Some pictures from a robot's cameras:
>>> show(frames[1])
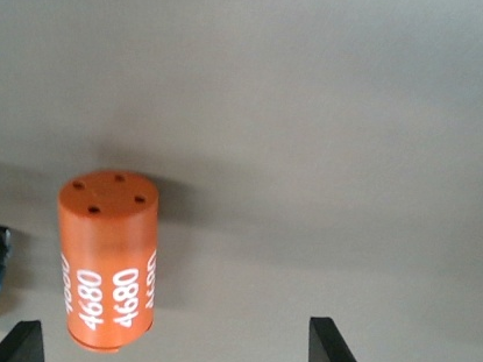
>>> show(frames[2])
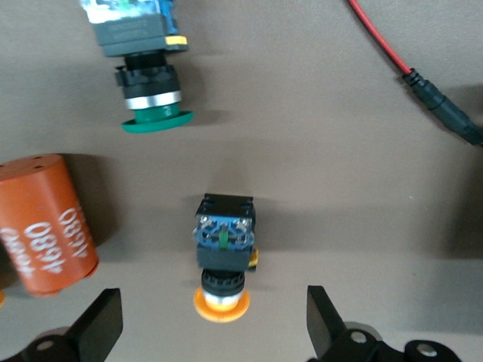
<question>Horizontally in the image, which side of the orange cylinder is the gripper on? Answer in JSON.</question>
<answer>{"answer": "right"}</answer>
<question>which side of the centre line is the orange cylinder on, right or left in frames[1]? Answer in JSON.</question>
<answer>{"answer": "left"}</answer>
